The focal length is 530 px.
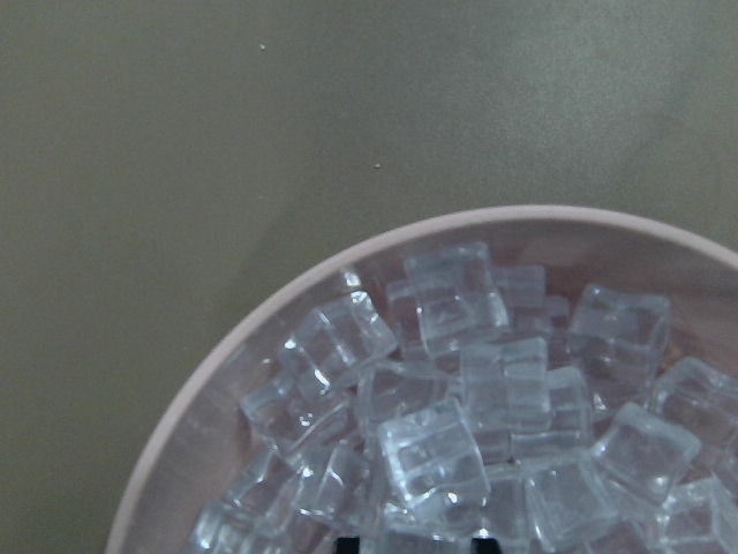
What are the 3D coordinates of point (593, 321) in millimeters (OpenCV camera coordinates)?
(77, 16, 184)

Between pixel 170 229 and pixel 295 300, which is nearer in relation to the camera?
pixel 295 300

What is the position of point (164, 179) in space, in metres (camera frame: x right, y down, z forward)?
(-0.086, -0.040, 0.222)

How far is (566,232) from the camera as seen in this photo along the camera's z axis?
0.20 metres

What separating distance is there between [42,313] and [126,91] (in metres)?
0.10

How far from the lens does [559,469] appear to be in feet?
0.52

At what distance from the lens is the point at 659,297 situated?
0.19 metres

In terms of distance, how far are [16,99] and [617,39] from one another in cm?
25.7

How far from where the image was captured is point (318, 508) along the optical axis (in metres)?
0.16

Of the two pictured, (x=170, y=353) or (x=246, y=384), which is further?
(x=170, y=353)

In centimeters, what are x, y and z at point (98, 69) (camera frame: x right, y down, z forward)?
(-11.5, -8.7, 22.5)

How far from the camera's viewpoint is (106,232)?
0.22 meters

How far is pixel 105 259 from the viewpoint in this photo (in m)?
0.22

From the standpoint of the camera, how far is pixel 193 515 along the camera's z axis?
159mm

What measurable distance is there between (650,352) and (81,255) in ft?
0.72

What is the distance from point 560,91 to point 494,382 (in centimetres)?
13.3

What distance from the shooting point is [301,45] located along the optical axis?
227 millimetres

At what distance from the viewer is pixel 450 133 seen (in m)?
0.23

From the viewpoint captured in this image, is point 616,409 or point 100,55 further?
point 100,55

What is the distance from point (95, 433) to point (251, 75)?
16.1 cm

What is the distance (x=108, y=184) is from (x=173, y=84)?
5.0 centimetres
